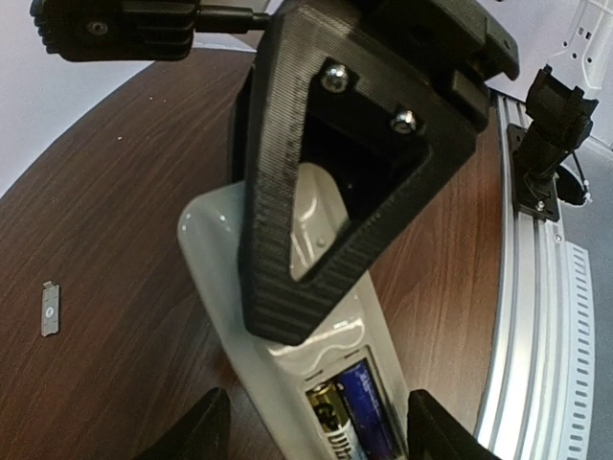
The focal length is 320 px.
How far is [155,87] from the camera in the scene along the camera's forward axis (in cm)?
50.6

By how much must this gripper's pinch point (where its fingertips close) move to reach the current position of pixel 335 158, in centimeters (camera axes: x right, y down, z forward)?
(0.6, -7.9, 0.7)

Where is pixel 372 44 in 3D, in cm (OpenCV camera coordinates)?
(1.4, -4.9, 7.0)

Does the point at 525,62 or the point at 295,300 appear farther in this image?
the point at 525,62

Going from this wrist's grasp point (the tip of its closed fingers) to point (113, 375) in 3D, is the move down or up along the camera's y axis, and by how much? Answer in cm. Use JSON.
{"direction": "down", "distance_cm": 6.6}

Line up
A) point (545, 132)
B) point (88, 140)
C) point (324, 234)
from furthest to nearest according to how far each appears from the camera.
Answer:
point (88, 140) → point (545, 132) → point (324, 234)

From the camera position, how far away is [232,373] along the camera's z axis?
23.9cm

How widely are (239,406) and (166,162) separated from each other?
12.15 inches

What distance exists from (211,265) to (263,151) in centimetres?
3.1

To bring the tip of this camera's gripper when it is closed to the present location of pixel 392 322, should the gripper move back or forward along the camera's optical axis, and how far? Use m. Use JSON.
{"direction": "forward", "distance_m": 0.173}

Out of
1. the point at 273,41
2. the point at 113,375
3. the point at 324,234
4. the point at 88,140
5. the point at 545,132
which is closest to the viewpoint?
the point at 273,41

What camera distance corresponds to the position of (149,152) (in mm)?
393

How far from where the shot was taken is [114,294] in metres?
0.274

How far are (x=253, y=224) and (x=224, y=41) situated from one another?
2.433 ft

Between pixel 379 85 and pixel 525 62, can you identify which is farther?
pixel 525 62

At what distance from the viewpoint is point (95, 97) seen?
513 mm

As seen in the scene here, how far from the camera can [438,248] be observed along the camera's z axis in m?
0.311

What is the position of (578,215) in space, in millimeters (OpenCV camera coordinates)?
(365, -34, 343)

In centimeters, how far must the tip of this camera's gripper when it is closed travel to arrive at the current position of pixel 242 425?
16.1

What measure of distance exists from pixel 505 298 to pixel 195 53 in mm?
720

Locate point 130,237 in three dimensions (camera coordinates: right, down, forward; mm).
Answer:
(-201, -3, 313)

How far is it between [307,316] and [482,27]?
8.8cm

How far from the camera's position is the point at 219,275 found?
0.077 meters

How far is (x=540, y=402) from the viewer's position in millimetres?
215

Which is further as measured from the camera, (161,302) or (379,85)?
(161,302)

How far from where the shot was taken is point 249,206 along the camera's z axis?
0.070 m

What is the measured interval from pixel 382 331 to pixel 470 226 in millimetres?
283
